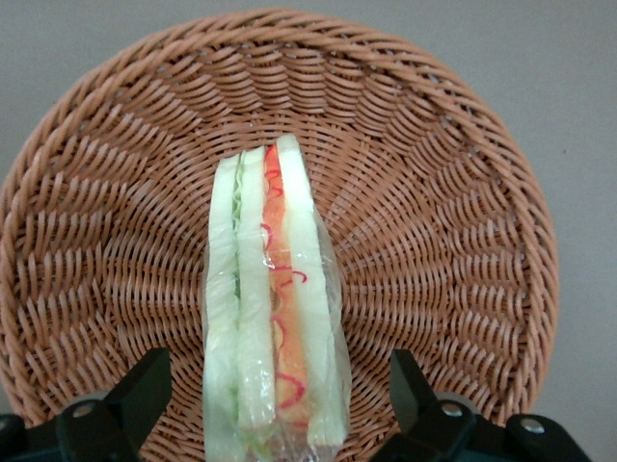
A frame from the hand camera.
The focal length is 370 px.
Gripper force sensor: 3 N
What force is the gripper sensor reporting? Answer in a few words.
3 N

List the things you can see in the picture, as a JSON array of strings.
["sandwich in clear wrap", "round wicker basket", "black gripper fingers", "grey surface"]

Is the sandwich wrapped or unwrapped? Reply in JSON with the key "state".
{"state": "wrapped"}

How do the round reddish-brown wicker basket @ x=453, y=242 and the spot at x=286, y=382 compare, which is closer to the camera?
spot at x=286, y=382

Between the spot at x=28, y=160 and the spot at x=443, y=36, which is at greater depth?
spot at x=443, y=36

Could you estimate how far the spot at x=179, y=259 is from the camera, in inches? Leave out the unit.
9.0

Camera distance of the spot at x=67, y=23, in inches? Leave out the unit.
8.8

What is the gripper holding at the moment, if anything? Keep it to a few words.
Nothing

